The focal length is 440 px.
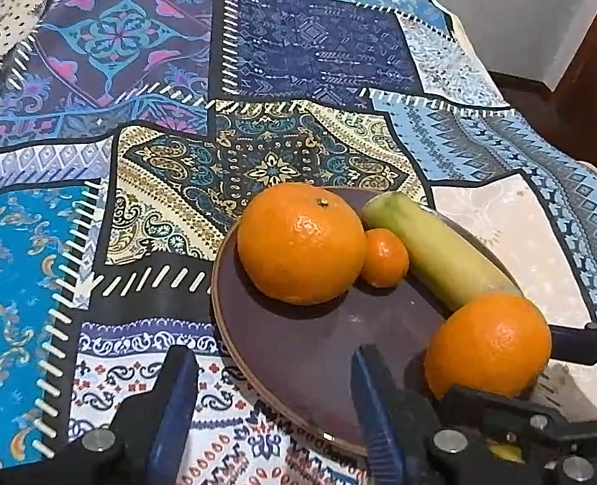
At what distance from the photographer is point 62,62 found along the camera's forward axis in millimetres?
338

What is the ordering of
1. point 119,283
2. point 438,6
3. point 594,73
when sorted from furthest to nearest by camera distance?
1. point 594,73
2. point 438,6
3. point 119,283

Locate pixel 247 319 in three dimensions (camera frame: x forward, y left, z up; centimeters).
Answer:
(21.5, 2.5, -3.8)

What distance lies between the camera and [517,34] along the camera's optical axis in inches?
67.84

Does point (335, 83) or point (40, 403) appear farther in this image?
point (335, 83)

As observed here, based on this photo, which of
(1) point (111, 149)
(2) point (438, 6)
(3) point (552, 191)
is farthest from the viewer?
(2) point (438, 6)

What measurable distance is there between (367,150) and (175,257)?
7.80 inches

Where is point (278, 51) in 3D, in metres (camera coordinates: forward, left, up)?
(0.409, 0.018, 0.189)

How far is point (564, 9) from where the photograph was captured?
5.390 ft

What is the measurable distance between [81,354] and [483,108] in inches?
18.10

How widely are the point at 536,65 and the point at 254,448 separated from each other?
7.785 ft

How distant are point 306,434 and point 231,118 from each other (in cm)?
25.4

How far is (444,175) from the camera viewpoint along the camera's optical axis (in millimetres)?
346

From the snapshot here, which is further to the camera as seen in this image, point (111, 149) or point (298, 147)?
point (298, 147)

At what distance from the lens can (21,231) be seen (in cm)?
23.8

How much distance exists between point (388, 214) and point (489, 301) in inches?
3.97

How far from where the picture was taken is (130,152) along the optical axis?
0.918 ft

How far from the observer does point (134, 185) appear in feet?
0.874

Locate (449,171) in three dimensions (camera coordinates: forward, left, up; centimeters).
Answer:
(35.0, -12.6, 5.9)

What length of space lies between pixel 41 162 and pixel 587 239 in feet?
1.406

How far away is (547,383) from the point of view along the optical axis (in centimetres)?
24.0

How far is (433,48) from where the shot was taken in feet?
1.589

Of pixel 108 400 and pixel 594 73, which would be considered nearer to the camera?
pixel 108 400
